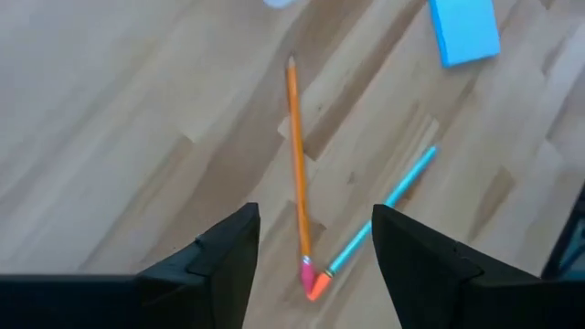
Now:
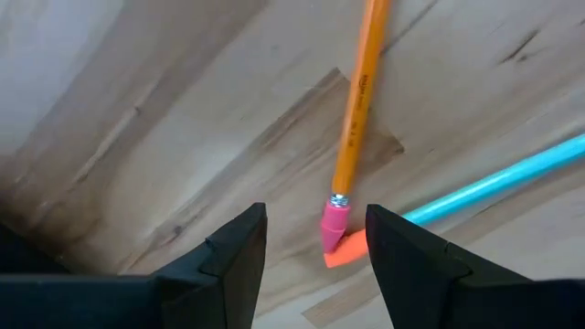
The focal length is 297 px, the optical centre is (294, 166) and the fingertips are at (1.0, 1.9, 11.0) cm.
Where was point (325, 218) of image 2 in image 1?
[303, 272]
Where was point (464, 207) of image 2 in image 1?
[355, 250]
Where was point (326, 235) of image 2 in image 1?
[305, 282]
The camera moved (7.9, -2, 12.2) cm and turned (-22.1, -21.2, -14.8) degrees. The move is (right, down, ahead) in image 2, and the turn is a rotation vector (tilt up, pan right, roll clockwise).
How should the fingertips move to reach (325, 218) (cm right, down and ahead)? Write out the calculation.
In image 1: (303, 272)
Lens distortion: small
Without the rotation = (303, 272) rotated by (22.1, 21.2, 14.8) degrees = (402, 170)
Disparity in x = 402 - 325 = 77 px
Pixels from centre = 402 - 294 = 108 px
Depth = (focal length · move right - pixels from centre · move ahead) / disparity = (297 · 7.9 - 108 · 12.2) / 77 = (2346.3 - 1317.6) / 77 = 1028.7 / 77 = 13.4 cm
Right of the camera = (x - centre x) · depth / focal length = (325 - 294) · 13.4 / 297 = 1.4 cm
Down from the camera = (y - centre y) · depth / focal length = (218 - 166) · 13.4 / 297 = 2.3 cm
From the fingertips = (right, down, depth) - fingertips = (1.4, 2.3, 13.4) - (1.0, 1.9, 11.0) = (0.4, 0.4, 2.4) cm
Would closing now pinch that exact spot? no
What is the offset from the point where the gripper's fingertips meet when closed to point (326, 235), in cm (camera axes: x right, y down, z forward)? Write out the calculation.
In image 1: (305, 282)
Lens distortion: small
Without the rotation = (305, 282) rotated by (22.1, 21.2, 14.8) degrees = (401, 179)
Disparity in x = 401 - 326 = 75 px
Pixels from centre = 401 - 294 = 107 px
Depth = (focal length · move right - pixels from centre · move ahead) / disparity = (297 · 7.9 - 107 · 12.2) / 75 = (2346.3 - 1305.4) / 75 = 1040.9 / 75 = 13.9 cm
Right of the camera = (x - centre x) · depth / focal length = (326 - 294) · 13.9 / 297 = 1.5 cm
Down from the camera = (y - centre y) · depth / focal length = (235 - 166) · 13.9 / 297 = 3.2 cm
From the fingertips = (right, down, depth) - fingertips = (1.5, 3.2, 13.9) - (1.0, 1.9, 11.0) = (0.5, 1.3, 2.9) cm
Would closing now pinch that exact spot? no
